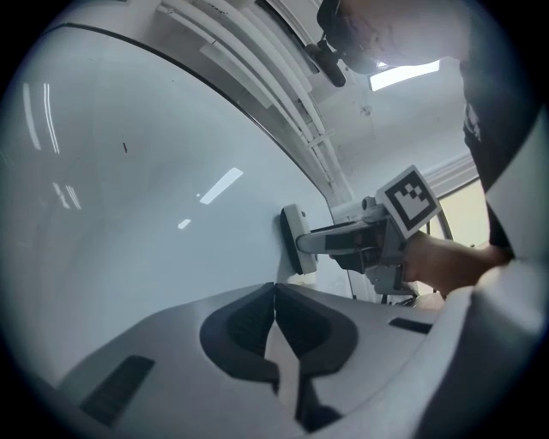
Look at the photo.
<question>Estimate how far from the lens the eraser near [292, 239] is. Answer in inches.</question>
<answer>7.8 inches</answer>
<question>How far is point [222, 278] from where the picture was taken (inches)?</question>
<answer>4.2 inches</answer>
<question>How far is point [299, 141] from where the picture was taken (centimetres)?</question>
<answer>203.8 centimetres</answer>
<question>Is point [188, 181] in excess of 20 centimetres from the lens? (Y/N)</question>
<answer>N</answer>
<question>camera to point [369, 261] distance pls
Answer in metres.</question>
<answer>0.164 metres</answer>
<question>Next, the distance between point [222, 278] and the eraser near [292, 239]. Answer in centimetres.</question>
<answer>12.0 centimetres</answer>
